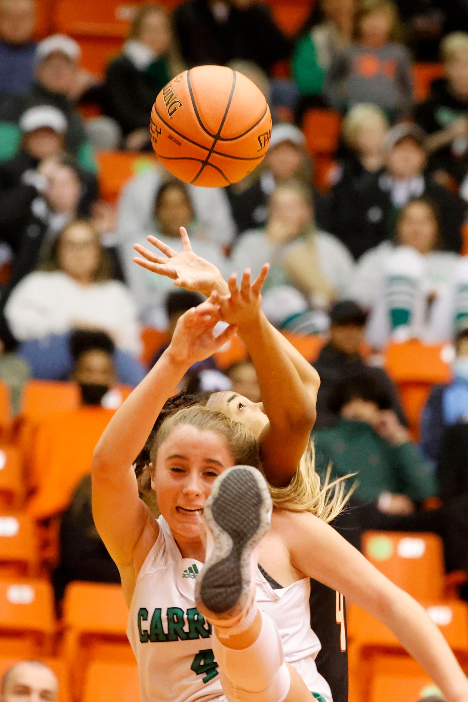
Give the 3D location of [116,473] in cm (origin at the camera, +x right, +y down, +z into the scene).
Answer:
(-28, 29, 522)

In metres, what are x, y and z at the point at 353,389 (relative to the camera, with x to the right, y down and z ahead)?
(0.68, 0.22, 12.39)

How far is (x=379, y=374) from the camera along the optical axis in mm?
12812

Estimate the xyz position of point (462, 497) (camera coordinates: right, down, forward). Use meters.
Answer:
(1.15, 0.74, 11.01)

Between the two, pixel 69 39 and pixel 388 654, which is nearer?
pixel 388 654

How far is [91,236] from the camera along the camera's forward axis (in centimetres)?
1424

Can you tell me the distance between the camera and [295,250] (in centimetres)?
1552

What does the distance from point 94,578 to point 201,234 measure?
21.2ft

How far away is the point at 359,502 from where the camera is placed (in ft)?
34.7

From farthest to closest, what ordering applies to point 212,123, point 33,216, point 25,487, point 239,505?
point 33,216, point 25,487, point 212,123, point 239,505

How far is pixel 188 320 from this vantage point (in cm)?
522

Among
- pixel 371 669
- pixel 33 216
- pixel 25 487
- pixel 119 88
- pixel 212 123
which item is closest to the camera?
pixel 212 123

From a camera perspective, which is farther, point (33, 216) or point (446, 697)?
point (33, 216)

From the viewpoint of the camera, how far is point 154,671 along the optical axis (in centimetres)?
549

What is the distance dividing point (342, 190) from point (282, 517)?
479 inches

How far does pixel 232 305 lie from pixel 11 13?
13.8 meters

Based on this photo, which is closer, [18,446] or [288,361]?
[288,361]

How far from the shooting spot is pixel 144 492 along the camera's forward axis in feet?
20.2

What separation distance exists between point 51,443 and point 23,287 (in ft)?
9.39

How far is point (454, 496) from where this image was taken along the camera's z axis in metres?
11.7

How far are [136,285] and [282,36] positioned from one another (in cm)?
628

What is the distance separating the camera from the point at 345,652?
6145 mm

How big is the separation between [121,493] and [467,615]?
4.88 meters
